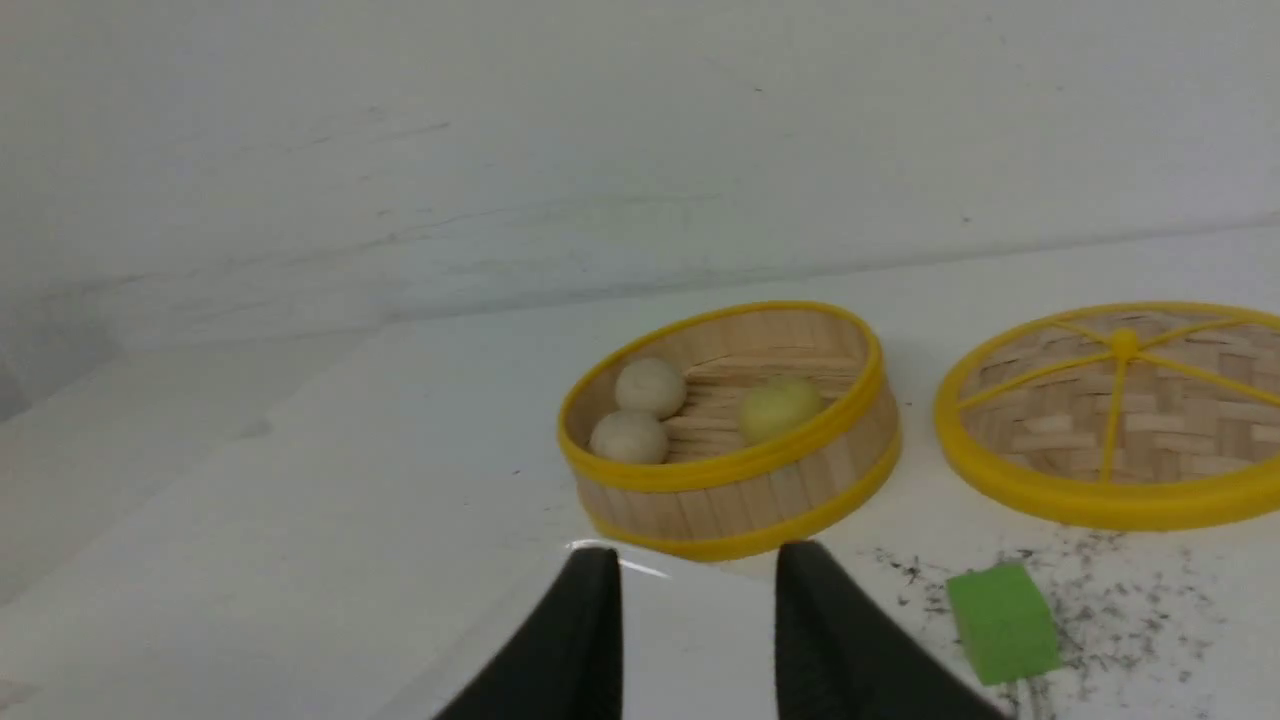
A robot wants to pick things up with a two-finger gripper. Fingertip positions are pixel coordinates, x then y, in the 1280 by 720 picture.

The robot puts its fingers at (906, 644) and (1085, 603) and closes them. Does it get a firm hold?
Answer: Yes

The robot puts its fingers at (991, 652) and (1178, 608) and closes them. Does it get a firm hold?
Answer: No

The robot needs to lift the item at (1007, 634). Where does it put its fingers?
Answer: [[939, 653], [1067, 626]]

